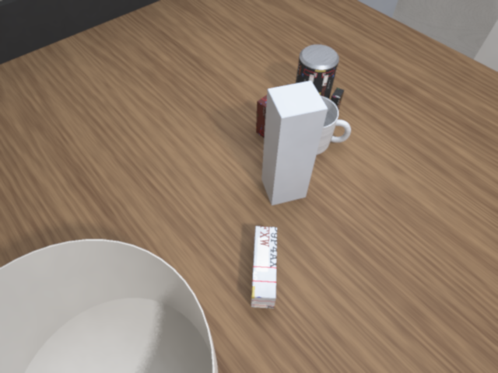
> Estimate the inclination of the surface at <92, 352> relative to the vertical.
about 90 degrees
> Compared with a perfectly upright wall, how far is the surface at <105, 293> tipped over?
about 4 degrees
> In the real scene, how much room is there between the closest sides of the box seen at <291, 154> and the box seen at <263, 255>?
about 6.1 cm
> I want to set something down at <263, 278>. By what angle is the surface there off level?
about 0 degrees
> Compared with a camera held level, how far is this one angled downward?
about 55 degrees
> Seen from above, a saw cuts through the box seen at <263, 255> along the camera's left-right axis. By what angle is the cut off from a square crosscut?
about 3 degrees
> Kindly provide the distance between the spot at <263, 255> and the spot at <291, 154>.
about 13.9 cm
